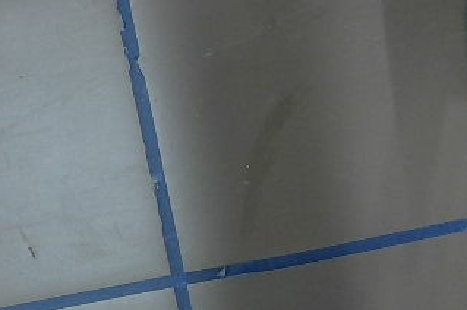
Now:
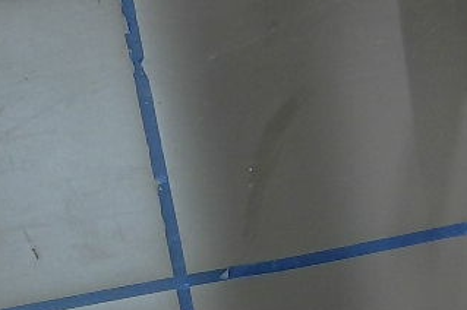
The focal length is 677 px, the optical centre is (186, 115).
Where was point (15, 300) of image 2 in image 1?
[11, 299]
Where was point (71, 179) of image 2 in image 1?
[67, 177]
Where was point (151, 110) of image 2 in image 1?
[147, 108]
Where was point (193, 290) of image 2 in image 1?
[190, 288]
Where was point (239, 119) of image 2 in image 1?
[235, 116]
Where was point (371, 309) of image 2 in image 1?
[368, 306]
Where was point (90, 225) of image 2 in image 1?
[86, 224]
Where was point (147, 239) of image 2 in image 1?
[143, 237]
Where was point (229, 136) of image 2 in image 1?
[225, 134]
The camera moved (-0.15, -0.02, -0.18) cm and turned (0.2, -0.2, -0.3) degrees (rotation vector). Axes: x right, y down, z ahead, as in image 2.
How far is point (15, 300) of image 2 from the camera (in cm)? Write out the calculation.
In image 1: (11, 299)
Lens distortion: small
Corrected for the turn = (11, 299) rotated by (-0.2, 0.2, 0.3) degrees = (12, 300)
Parallax in x = 12 − 15 = -3 px, too small to triangulate
Depth ≈ 51.6 cm
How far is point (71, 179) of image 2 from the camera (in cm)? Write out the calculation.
In image 1: (67, 177)
Lens distortion: small
Corrected for the turn = (67, 177) rotated by (-0.2, 0.2, 0.3) degrees = (69, 179)
Parallax in x = 69 − 71 = -2 px, too small to triangulate
Depth ≈ 49.3 cm
